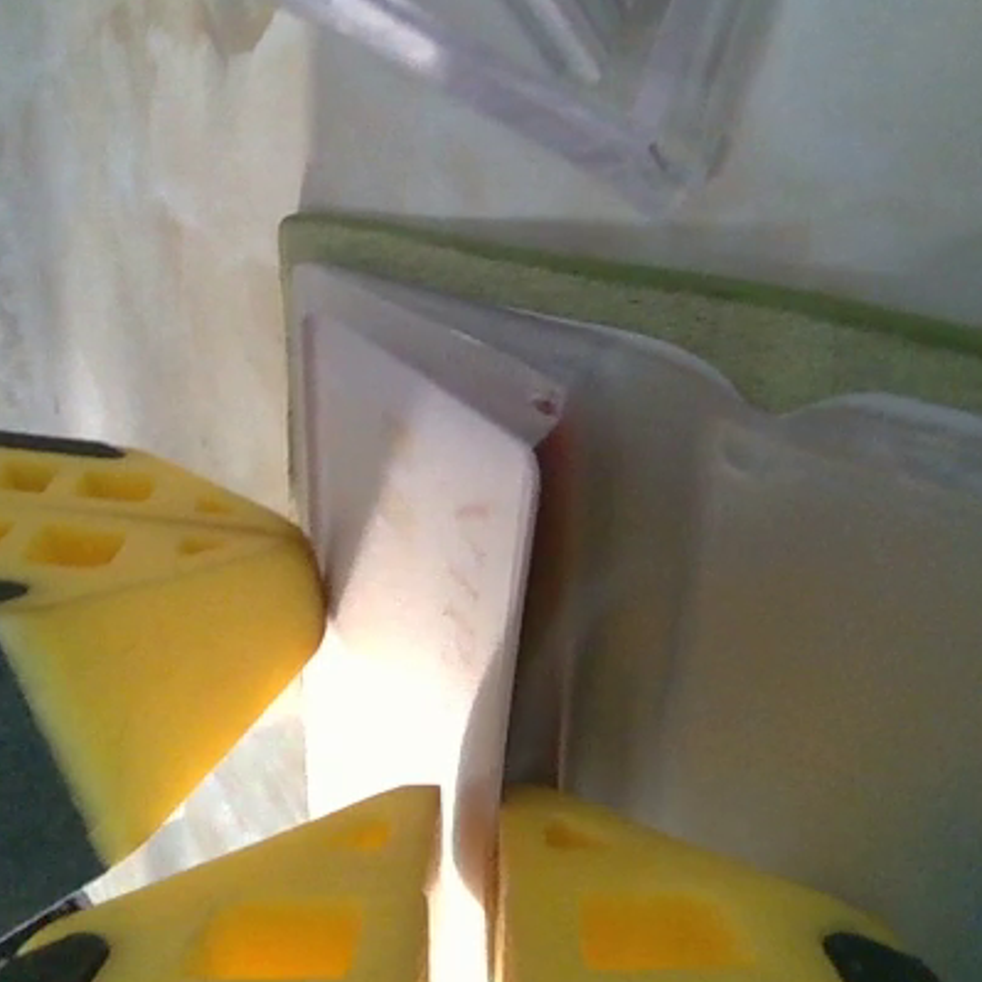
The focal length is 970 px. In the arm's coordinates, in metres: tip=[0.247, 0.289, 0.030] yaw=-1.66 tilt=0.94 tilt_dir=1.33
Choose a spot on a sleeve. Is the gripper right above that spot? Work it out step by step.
Sleeve: pixel (953, 682)
Where the gripper would land: (608, 763)
Offset right in the picture ≈ 0.034 m
Offset up in the picture ≈ 0.026 m
Picture right, in the arm's axes = (cos(yaw), sin(yaw)) = (cos(-1.66), sin(-1.66)) = (-0.089, -0.996)
Picture up, in the arm's axes = (-sin(yaw), cos(yaw)) = (0.996, -0.089)
Move = offset right × picture right + offset up × picture up = 0.034 × (-0.089, -0.996) + 0.026 × (0.996, -0.089) = (0.023, -0.036) m
Goal = tip + move = (0.247, 0.289) + (0.023, -0.036) = (0.270, 0.253) m
Length of the move = √(0.023² + (-0.036)²) = 0.043 m
Lined up (within 0.02 m)? 0.043 ≥ 0.02, so no
